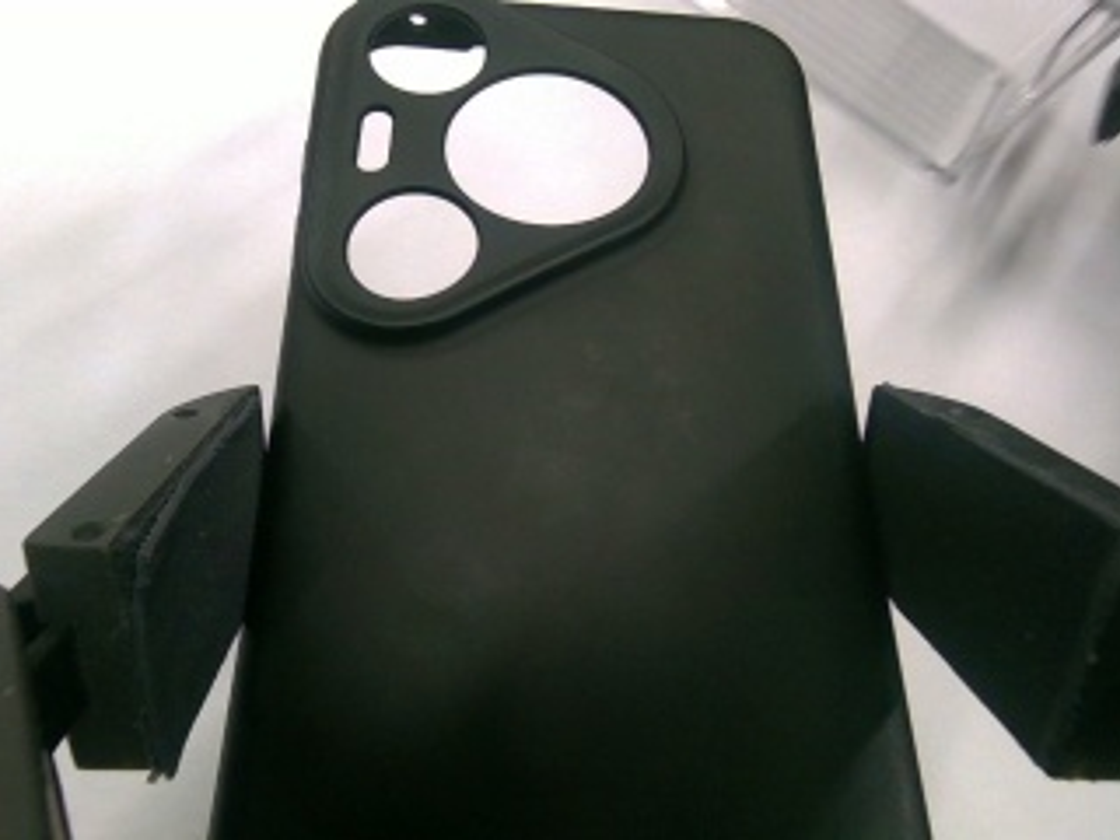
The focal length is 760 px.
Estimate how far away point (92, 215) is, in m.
0.192
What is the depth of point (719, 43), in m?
0.114
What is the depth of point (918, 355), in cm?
24.2
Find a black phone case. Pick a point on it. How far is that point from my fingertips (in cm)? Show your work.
Where the fingertips would meet: pixel (547, 470), depth ≈ 11.4 cm
Black phone case: pixel (568, 645), depth ≈ 7.8 cm
Ahead = object depth − fingertip depth = 7.8 − 11.4 = -3.6 cm
Right of the fingertips ≈ -0.1 cm
Down from the fingertips ≈ 1.6 cm
Distance = √(ahead² + right² + down²) = √((-3.6)² + (-0.1)² + 1.6²) = 3.9 cm
